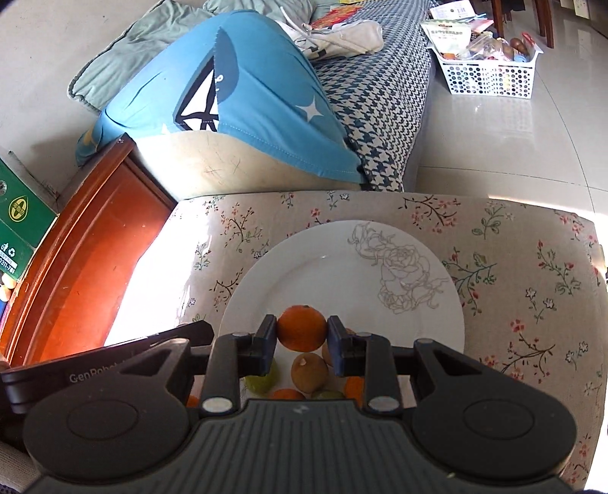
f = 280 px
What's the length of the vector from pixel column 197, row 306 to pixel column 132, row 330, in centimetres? About 13.7 cm, straight-line.
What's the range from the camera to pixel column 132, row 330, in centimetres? Maybe 34.3 cm.
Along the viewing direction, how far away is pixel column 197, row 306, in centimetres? Looks like 30.5 cm.
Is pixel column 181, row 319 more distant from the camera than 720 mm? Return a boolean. False
